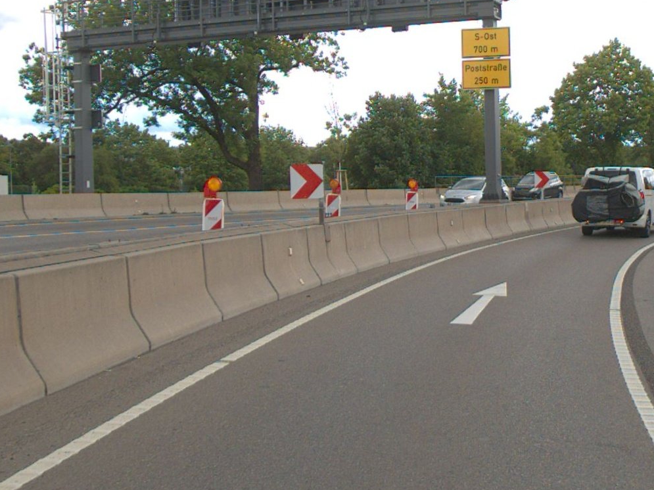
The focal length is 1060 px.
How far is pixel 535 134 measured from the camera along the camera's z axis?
253 feet

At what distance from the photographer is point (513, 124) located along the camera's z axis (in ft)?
253

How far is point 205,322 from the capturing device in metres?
10.9

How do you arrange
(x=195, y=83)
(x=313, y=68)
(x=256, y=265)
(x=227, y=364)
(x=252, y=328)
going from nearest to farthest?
(x=227, y=364) → (x=252, y=328) → (x=256, y=265) → (x=195, y=83) → (x=313, y=68)

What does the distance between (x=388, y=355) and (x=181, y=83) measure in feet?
144

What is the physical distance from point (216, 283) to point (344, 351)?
245 cm

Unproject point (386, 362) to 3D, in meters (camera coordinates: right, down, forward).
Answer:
(0.51, 0.96, 9.21)

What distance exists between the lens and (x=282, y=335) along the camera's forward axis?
35.2 ft

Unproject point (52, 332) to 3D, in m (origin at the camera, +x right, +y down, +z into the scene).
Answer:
(-1.98, 0.60, 8.06)

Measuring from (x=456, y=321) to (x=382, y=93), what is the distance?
53589 millimetres

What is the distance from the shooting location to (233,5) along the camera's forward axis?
34210 millimetres

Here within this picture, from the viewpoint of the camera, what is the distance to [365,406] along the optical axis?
7.55 metres

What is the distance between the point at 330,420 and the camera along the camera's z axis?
7084mm

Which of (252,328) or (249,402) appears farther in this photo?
(252,328)

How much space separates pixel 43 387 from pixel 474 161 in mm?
60564

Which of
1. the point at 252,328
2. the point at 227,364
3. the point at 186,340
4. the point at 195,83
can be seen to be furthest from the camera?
the point at 195,83

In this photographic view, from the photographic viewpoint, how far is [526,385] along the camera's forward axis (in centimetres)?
821

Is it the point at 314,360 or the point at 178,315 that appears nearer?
the point at 314,360

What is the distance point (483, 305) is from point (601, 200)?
14650 mm

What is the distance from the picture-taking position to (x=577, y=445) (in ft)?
20.8

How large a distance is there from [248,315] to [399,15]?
19992 millimetres

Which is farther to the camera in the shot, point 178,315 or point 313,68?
point 313,68

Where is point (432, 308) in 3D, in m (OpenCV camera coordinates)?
(1.29, 0.74, 13.01)
